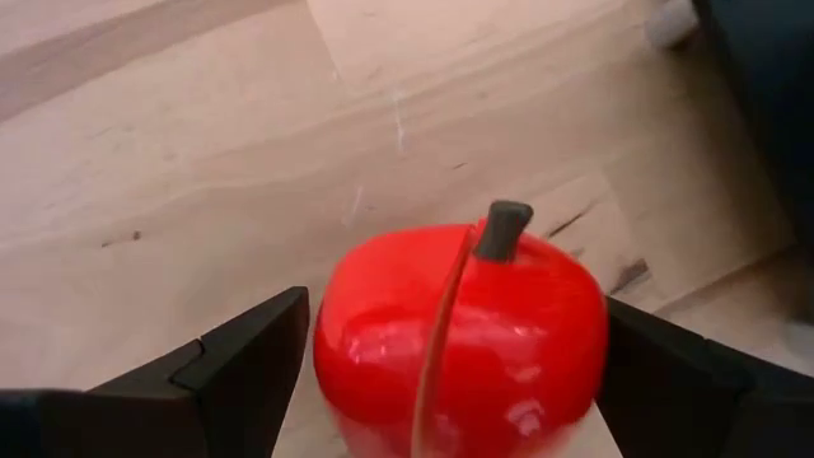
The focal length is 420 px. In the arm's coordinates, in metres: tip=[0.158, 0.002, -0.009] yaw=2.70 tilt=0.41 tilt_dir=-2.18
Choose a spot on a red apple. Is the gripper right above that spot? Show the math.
Red apple: at (461, 342)
Going straight down, the gripper lands at: (443, 302)
Gap right in the image ≈ -0.004 m
Gap up in the image ≈ -0.002 m
Image right, in the arm's axes = (cos(yaw), sin(yaw)) = (cos(2.70), sin(2.70)) = (-0.904, 0.427)
Image up, in the arm's axes = (-sin(yaw), cos(yaw)) = (-0.427, -0.904)
Move = gap right × image right + gap up × image up = -0.004 × (-0.904, 0.427) + (-0.002) × (-0.427, -0.904) = (0.004, 0.000) m
New position = tip + move = (0.158, 0.002) + (0.004, 0.000) = (0.162, 0.002) m
Length of the move = √(0.004² + 0.000²) = 0.004 m
Lined up (within 0.02 m)? 0.004 < 0.02, so yes
